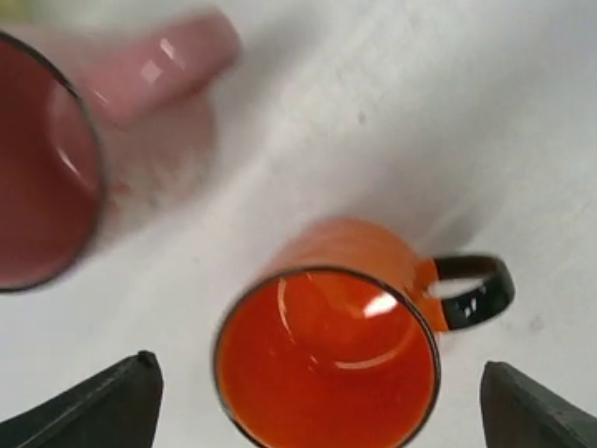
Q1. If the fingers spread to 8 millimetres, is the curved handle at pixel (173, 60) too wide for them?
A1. Yep

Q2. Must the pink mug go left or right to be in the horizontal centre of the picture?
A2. right

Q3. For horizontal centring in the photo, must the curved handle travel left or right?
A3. right

